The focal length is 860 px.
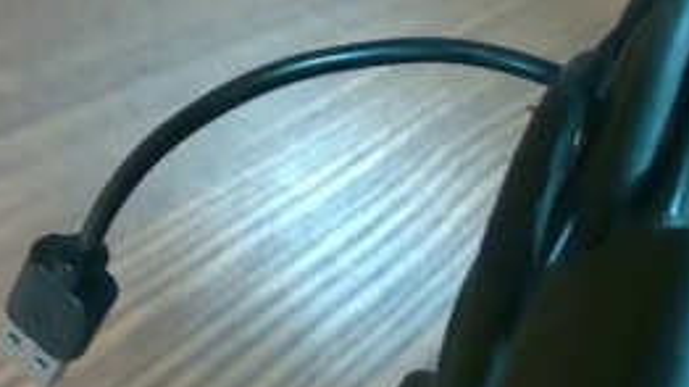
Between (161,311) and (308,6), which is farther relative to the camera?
(308,6)

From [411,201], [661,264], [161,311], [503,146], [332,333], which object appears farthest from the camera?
[503,146]

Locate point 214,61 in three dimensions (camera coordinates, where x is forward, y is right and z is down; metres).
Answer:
(0.347, -0.050, -0.053)

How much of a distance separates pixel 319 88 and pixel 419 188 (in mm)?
63

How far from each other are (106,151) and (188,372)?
81 millimetres

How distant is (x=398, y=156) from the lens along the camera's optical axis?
1.261 ft

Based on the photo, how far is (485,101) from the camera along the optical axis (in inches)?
16.85

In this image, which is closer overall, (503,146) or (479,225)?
(479,225)

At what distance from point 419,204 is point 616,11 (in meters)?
0.238

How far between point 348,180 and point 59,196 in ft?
0.380

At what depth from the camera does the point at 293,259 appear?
0.337 metres

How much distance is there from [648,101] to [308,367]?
0.257 m

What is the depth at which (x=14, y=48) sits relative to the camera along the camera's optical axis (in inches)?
12.02

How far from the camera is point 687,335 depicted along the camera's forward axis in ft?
0.211

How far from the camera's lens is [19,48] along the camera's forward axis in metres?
0.306

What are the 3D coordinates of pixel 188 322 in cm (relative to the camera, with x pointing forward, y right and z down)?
(30.7, -5.1, 4.3)

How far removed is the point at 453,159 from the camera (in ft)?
1.321

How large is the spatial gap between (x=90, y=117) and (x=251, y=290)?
8.3cm

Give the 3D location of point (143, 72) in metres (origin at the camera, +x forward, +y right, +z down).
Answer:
(0.329, -0.073, -0.046)

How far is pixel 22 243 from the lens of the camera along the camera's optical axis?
0.939 ft

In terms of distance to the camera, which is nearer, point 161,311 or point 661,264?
point 661,264

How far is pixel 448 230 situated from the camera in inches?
15.20

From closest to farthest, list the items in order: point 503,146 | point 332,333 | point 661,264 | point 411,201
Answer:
1. point 661,264
2. point 332,333
3. point 411,201
4. point 503,146
